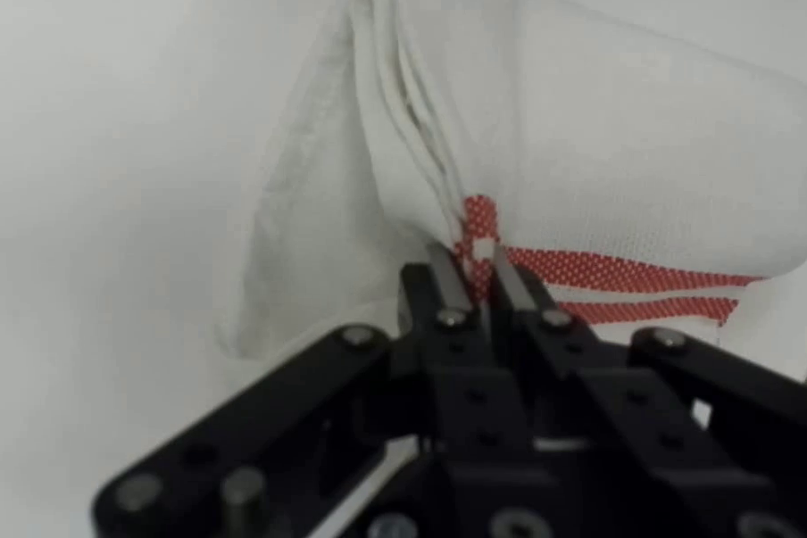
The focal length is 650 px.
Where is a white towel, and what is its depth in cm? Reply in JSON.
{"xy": [509, 121], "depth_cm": 17.3}
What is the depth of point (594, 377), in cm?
10.4
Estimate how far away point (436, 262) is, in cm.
15.8
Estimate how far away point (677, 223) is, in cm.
18.0
